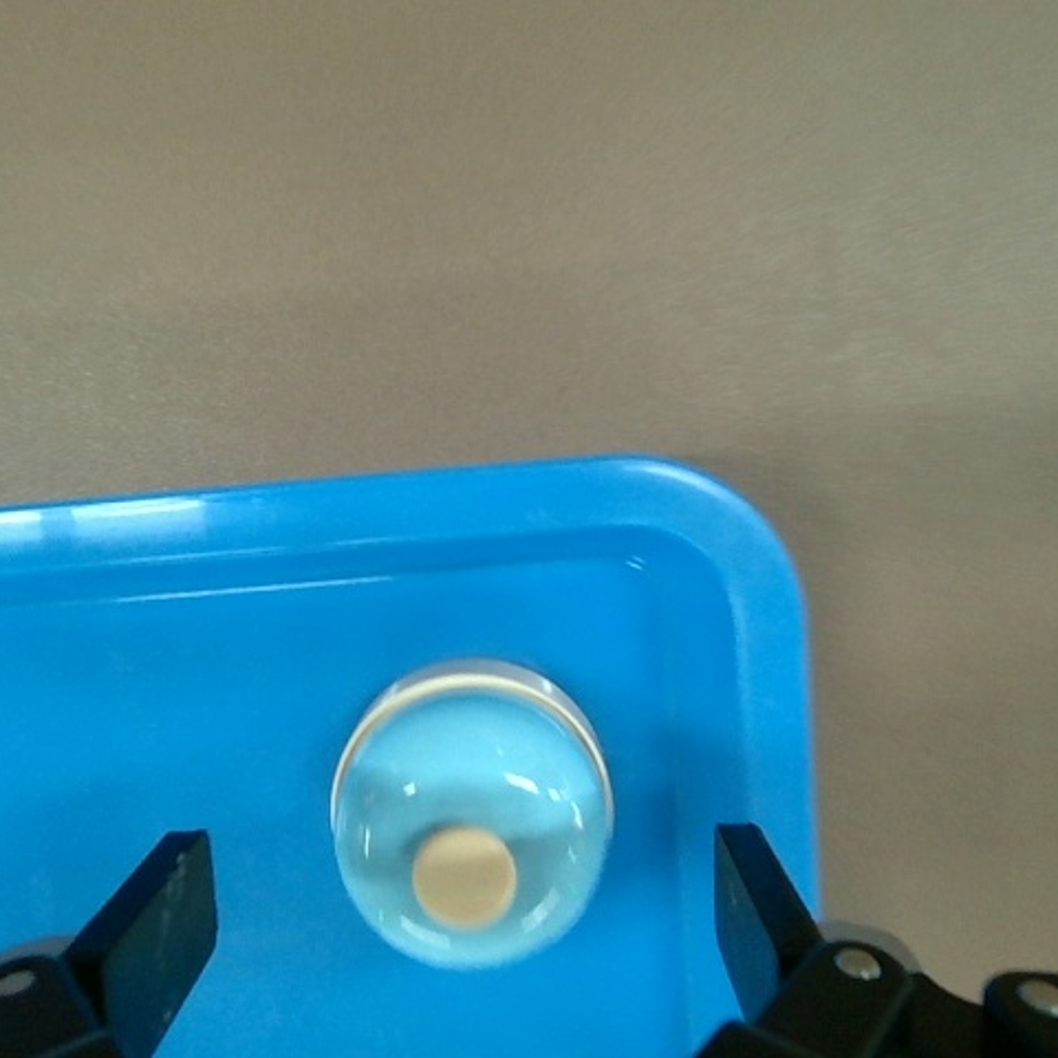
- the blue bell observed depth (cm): 16.3
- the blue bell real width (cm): 5.8
